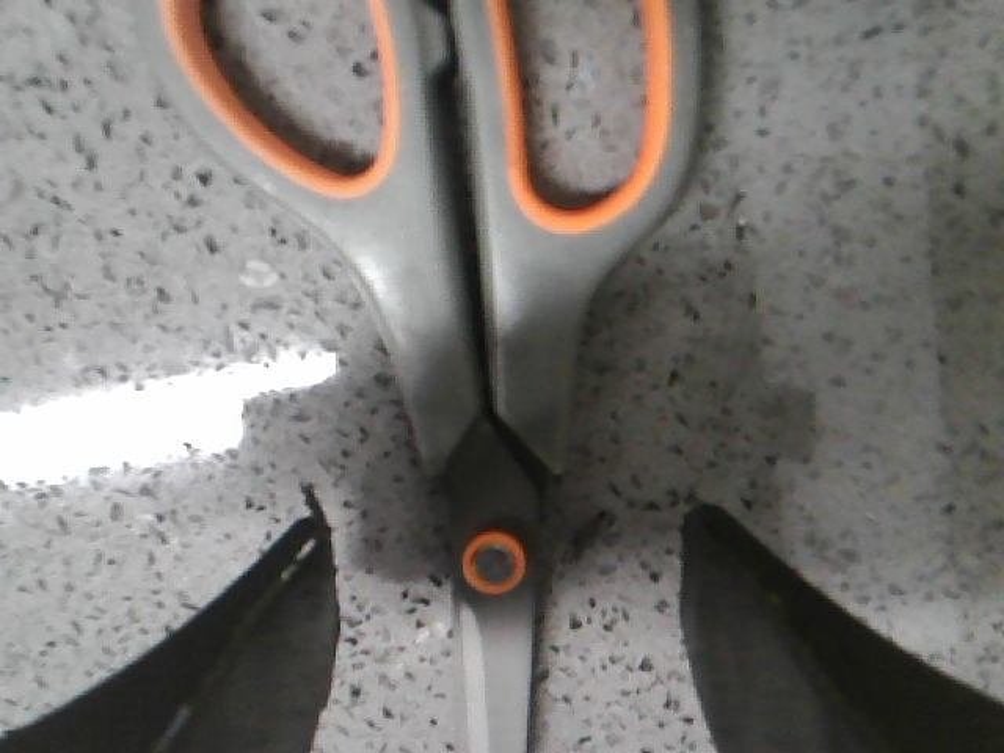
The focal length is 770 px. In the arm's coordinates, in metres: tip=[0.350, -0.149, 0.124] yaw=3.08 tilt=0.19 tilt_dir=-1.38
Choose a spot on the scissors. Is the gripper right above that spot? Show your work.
Scissors: at (479, 336)
Spot straight below the gripper: (514, 543)
Error right in the picture ≈ -0.005 m
Error up in the picture ≈ 0.035 m
Picture right, in the arm's axes = (cos(yaw), sin(yaw)) = (cos(3.08), sin(3.08)) = (-0.998, 0.062)
Picture up, in the arm's axes = (-sin(yaw), cos(yaw)) = (-0.062, -0.998)
Move = error right × picture right + error up × picture up = -0.005 × (-0.998, 0.062) + 0.035 × (-0.062, -0.998) = (0.003, -0.035) m
Target = tip + move = (0.350, -0.149) + (0.003, -0.035) = (0.353, -0.184) m
Distance to move = √(0.003² + (-0.035)²) = 0.035 m
Lined up (within 0.02 m)? 0.035 ≥ 0.02, so no
